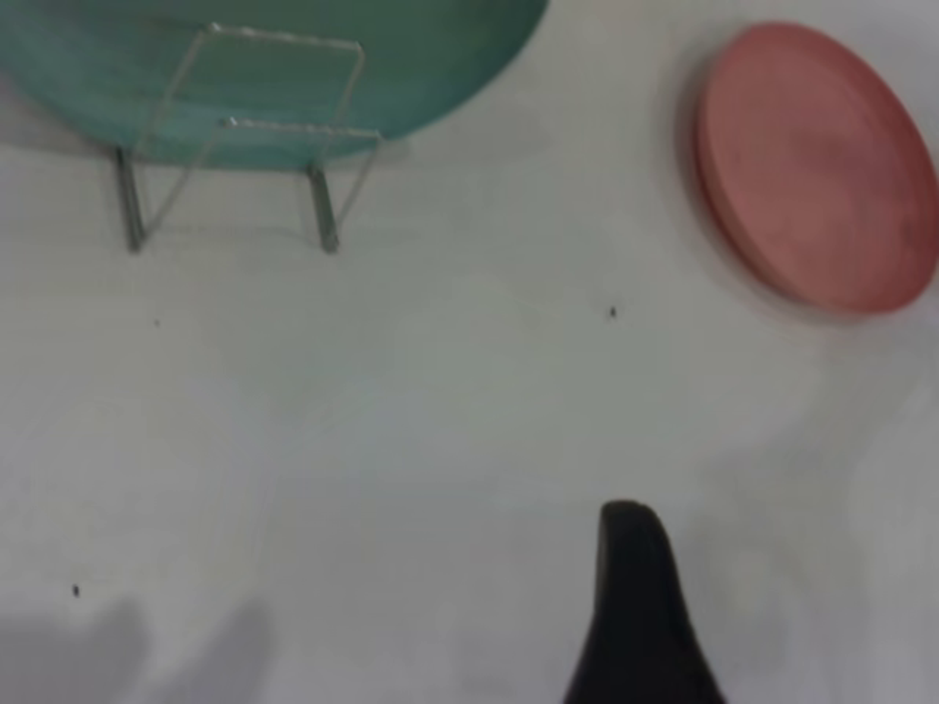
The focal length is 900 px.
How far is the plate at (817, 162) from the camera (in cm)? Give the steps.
True size ≈ 14.3 cm
Opposite edges: (732, 40), (900, 309)
Apparent size = √((900 - 732)² + (309 - 40)²) = 317 px
Distance from the camera = focal length · true size / apparent size = 900 · 14.3 / 317 = 40.6 cm
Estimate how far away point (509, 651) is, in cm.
29.2
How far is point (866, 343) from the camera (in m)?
0.404
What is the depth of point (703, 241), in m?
0.378
